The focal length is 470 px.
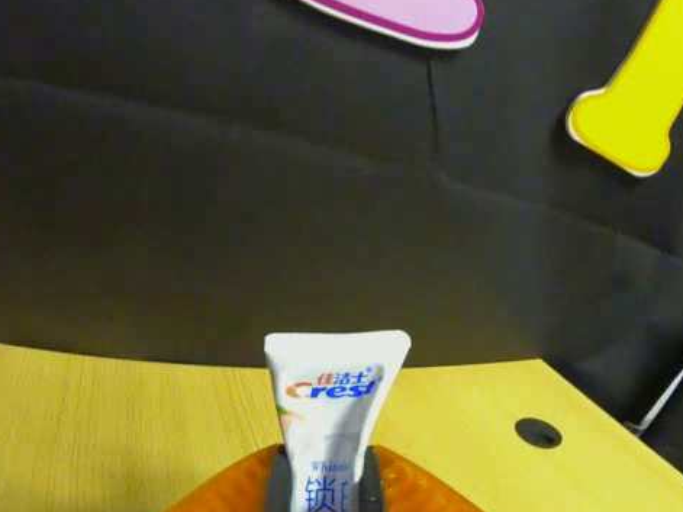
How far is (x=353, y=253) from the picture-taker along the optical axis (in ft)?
1.122

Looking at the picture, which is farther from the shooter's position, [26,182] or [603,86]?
[603,86]

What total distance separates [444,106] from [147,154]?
19.4 centimetres

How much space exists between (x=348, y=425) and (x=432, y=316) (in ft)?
0.981

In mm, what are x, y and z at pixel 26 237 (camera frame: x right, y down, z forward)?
(-206, -13, 254)

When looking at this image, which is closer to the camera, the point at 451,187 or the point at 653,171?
the point at 451,187

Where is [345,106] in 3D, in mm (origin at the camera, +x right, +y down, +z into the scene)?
(3, -104, 273)

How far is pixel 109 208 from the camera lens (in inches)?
10.28

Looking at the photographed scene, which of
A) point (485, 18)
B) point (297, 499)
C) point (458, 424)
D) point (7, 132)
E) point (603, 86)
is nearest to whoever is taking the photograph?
point (297, 499)

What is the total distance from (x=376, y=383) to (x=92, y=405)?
0.882 feet

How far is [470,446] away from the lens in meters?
0.363

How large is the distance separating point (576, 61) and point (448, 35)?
0.120 metres

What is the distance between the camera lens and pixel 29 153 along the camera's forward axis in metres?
0.224

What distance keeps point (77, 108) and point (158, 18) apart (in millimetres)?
73

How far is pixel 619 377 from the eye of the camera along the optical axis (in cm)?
59.4

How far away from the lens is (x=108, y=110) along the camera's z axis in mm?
227

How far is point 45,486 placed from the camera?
0.684 ft

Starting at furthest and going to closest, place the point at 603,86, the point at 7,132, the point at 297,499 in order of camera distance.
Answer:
the point at 603,86
the point at 7,132
the point at 297,499

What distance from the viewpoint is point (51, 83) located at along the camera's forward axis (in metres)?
0.205

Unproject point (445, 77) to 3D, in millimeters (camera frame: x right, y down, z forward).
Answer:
(69, -133, 280)

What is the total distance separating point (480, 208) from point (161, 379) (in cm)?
30.1

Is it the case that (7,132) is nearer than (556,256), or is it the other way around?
(7,132)

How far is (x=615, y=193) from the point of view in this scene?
39.0cm
